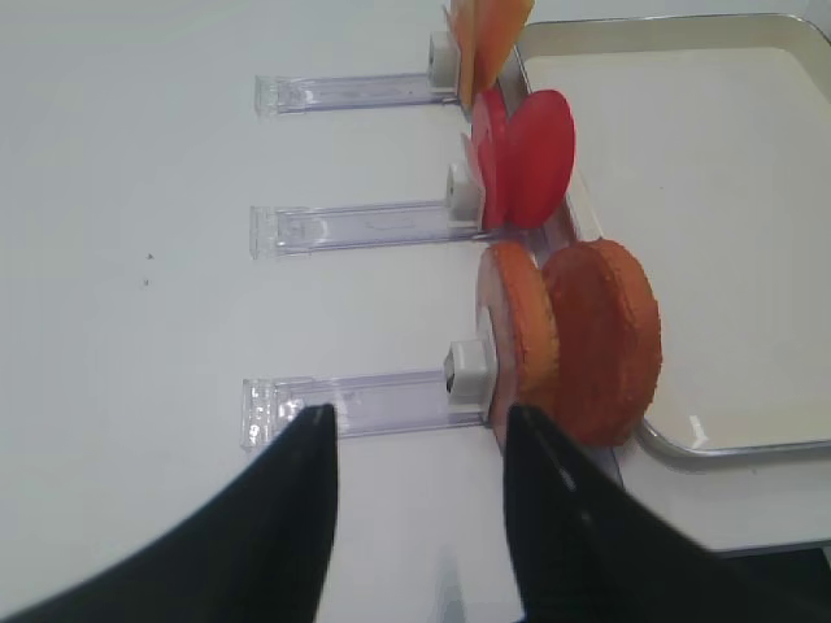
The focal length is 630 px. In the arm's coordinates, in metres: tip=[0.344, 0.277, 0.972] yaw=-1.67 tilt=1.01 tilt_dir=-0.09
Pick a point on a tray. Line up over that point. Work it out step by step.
Tray: at (703, 113)
Where the gripper would land: (425, 617)
Offset right in the image ≈ 0.215 m
Offset up in the image ≈ 0.337 m
Image right, in the arm's axes = (cos(yaw), sin(yaw)) = (cos(-1.67), sin(-1.67)) = (-0.099, -0.995)
Image up, in the arm's axes = (-sin(yaw), cos(yaw)) = (0.995, -0.099)
Move = offset right · image right + offset up · image up = 0.215 · (-0.099, -0.995) + 0.337 · (0.995, -0.099) = (0.314, -0.247) m
Goal = tip + move = (0.344, 0.277) + (0.314, -0.247) = (0.658, 0.030) m
Distance to move = √(0.314² + (-0.247)²) = 0.400 m
Already lined up (within 0.02 m)? 0.400 ≥ 0.02, so no
